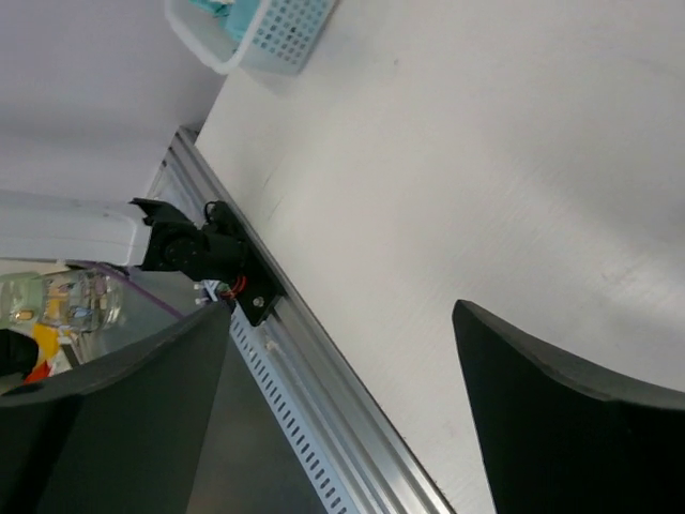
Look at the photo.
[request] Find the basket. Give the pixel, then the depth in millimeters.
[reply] (263, 38), 461 mm
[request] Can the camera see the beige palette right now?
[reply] no
